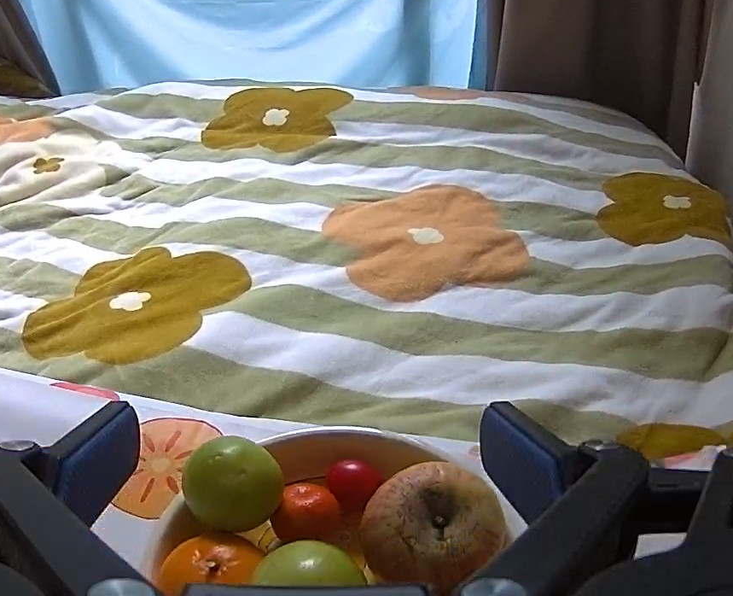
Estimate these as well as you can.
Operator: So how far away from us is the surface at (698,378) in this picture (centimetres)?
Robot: The surface at (698,378) sits about 66 centimetres away.
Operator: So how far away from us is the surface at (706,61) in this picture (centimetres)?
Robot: The surface at (706,61) sits about 116 centimetres away.
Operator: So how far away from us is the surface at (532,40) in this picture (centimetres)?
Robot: The surface at (532,40) sits about 129 centimetres away.
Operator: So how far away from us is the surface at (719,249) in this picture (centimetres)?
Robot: The surface at (719,249) sits about 80 centimetres away.
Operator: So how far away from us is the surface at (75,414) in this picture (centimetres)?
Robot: The surface at (75,414) sits about 41 centimetres away.
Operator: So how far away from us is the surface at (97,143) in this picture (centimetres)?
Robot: The surface at (97,143) sits about 113 centimetres away.
